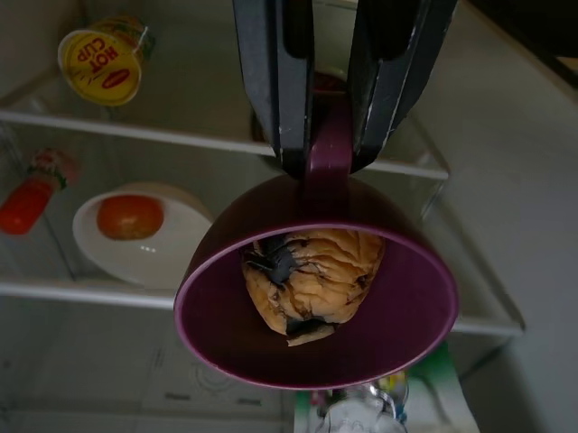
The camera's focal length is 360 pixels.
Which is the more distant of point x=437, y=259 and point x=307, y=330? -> Point x=307, y=330.
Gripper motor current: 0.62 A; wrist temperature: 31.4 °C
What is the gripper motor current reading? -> 0.62 A
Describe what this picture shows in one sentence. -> A dark gripper holds a cup by its handle, with a wrinkled, tan and blackened item inside, in front of shelves holding a few food items.
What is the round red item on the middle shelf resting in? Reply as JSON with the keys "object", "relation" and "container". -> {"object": "round red item", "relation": "in", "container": "white bowl"}
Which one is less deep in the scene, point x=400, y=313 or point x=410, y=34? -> Point x=410, y=34.
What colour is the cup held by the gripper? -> Dark purple or maroon
